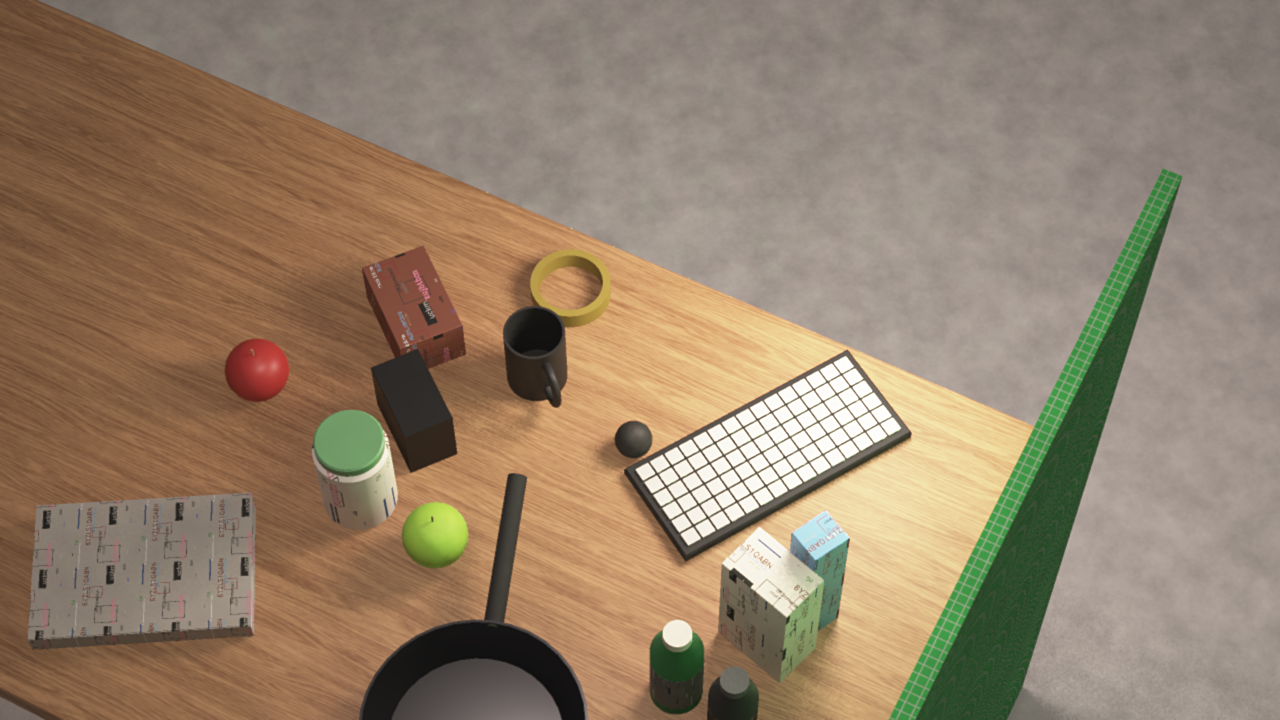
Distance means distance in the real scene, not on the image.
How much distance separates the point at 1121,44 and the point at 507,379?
5.024 feet

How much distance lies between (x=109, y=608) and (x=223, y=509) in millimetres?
165

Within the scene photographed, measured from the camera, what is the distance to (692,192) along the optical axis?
12.531ft

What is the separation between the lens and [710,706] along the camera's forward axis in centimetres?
255.5

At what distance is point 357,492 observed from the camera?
8.807 ft

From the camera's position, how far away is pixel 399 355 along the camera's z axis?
2833 mm

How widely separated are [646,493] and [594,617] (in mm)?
156

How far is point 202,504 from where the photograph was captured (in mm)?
2753

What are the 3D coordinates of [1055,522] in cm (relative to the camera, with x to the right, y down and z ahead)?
(44.7, 17.5, 268.5)

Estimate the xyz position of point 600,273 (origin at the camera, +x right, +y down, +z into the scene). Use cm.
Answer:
(-4.6, -10.1, 291.5)

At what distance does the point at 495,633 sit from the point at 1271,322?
5.056 feet

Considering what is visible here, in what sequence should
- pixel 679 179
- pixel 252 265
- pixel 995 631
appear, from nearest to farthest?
pixel 995 631
pixel 252 265
pixel 679 179

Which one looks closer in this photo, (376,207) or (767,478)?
(767,478)

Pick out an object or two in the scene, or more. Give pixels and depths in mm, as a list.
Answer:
- bottle [733,696]: 2522 mm

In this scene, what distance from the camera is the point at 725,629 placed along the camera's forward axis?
2676mm

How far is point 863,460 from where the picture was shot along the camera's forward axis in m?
2.797

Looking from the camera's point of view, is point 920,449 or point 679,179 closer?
point 920,449

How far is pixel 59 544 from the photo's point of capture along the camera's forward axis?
8.950ft
